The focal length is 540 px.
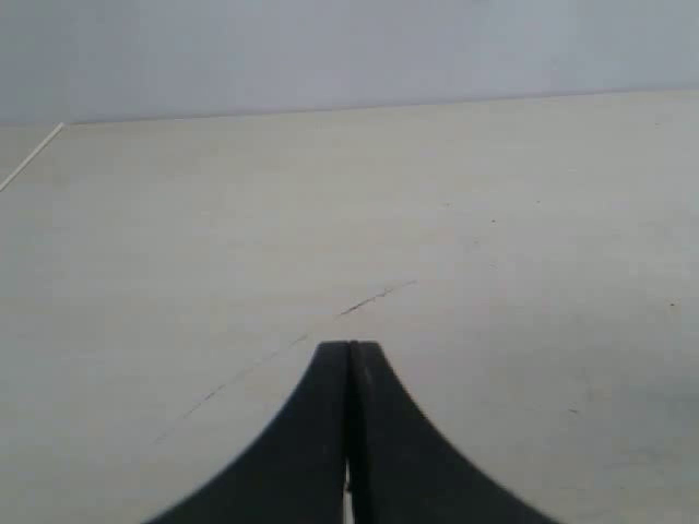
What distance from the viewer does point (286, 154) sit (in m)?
0.586

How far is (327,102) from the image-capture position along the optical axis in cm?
67.2

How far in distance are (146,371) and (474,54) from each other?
1.655 feet

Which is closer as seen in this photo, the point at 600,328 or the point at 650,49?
the point at 600,328

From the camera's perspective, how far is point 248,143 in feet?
2.016

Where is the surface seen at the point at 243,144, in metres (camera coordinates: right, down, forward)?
(-0.119, -0.105, 0.613)

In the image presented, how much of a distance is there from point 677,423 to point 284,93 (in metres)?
0.529

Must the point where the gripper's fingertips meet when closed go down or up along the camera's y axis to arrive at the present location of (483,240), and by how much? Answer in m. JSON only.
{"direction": "up", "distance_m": 0.029}

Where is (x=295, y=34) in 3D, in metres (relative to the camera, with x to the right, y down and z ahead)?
(-0.059, -0.233, 0.620)

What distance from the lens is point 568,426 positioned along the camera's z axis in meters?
0.298

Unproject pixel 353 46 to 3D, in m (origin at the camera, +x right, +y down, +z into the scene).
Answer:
(0.007, -0.223, 0.630)

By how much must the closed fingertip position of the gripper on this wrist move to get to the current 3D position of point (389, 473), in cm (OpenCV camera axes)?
(0.4, -0.2, -5.1)

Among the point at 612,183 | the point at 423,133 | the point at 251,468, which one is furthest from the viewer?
the point at 423,133

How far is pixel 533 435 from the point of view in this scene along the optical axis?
0.296 m

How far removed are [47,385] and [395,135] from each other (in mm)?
415

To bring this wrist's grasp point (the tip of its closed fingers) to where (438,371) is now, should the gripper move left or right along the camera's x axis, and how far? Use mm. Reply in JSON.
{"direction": "right", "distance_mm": 55}

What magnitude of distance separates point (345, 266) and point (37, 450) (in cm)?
23.0

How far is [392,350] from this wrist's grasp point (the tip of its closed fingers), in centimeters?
23.6

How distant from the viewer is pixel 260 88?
0.659 metres

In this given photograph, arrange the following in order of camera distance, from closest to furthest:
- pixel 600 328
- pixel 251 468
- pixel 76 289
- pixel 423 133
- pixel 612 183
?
pixel 251 468
pixel 600 328
pixel 76 289
pixel 612 183
pixel 423 133

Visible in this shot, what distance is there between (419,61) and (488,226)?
0.277 m

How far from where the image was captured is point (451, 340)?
35.4cm

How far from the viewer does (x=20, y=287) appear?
427 millimetres

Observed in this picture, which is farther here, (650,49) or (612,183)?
(650,49)

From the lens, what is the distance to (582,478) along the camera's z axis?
10.81 inches

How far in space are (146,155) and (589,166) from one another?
466 mm

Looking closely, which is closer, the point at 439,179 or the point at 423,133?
the point at 439,179
